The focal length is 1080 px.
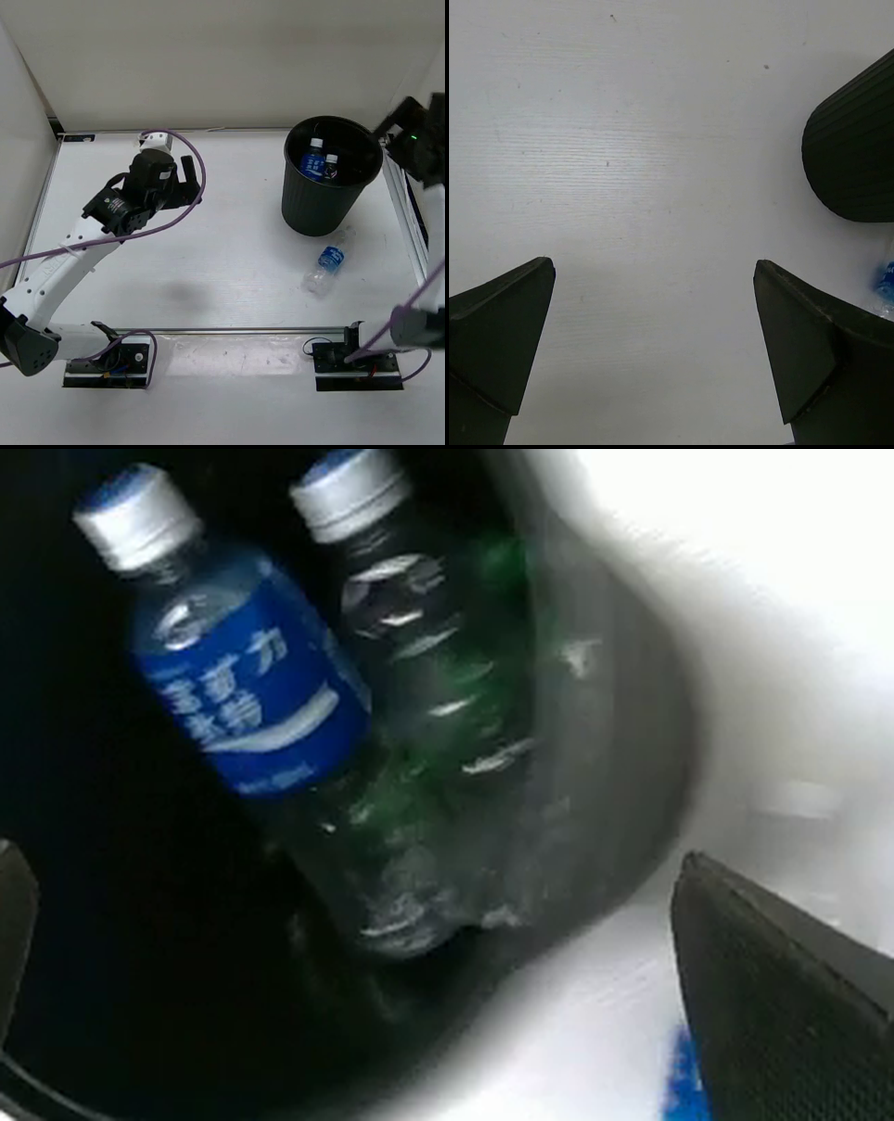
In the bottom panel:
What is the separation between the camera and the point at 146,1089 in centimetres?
29.5

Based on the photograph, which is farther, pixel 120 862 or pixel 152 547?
pixel 120 862

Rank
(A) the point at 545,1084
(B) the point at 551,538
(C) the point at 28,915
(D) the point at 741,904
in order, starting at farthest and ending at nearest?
(A) the point at 545,1084, (B) the point at 551,538, (C) the point at 28,915, (D) the point at 741,904

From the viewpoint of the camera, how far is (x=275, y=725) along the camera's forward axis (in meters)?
0.36

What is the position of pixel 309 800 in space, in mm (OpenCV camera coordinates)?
(-49, 5, 382)

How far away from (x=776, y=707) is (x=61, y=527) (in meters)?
0.30

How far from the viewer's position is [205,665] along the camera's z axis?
0.35 metres

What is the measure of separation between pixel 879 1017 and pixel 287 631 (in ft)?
0.96

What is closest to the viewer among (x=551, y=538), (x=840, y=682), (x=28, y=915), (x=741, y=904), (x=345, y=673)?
(x=741, y=904)

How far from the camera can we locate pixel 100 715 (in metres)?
0.39

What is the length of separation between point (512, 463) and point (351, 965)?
0.733 feet

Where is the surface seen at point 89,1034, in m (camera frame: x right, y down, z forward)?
(-0.106, 0.073, 0.314)

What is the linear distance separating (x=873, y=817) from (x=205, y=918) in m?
0.27

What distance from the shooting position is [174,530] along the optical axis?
0.34 metres

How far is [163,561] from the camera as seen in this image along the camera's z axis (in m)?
0.35

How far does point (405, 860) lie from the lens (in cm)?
38.9

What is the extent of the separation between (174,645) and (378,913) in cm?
12.0

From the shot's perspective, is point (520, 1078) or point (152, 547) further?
point (520, 1078)

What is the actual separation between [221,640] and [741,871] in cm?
24.9

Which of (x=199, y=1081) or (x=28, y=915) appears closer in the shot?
(x=28, y=915)

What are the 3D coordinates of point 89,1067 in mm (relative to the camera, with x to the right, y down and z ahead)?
(-101, 79, 300)

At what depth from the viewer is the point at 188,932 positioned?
1.265ft

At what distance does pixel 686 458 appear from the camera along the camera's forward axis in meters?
0.48
